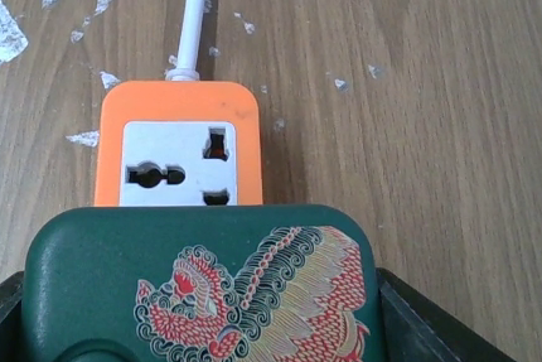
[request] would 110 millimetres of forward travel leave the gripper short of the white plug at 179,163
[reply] No.
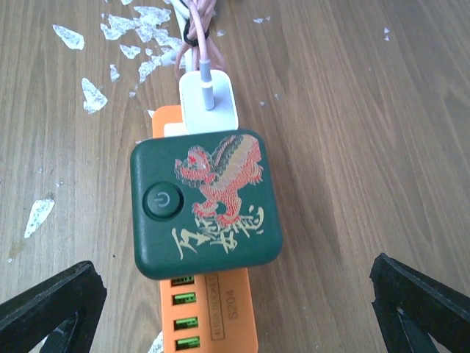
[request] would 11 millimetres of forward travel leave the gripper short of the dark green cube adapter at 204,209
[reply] Yes.
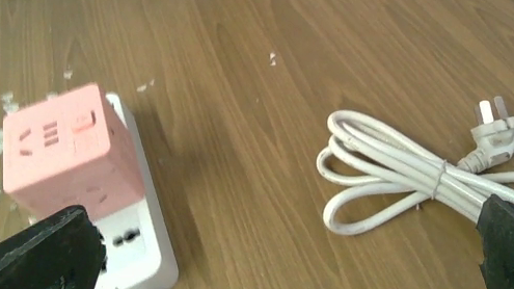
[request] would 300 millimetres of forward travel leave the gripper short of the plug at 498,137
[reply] No.
